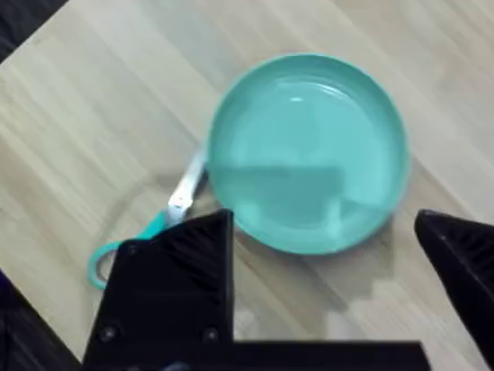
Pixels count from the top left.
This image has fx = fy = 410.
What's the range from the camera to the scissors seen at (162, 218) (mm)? 385 mm
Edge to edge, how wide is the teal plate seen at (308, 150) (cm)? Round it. 18 cm
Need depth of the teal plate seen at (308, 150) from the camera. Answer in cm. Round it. 39 cm
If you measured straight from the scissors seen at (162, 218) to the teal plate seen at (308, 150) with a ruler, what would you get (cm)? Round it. 15 cm
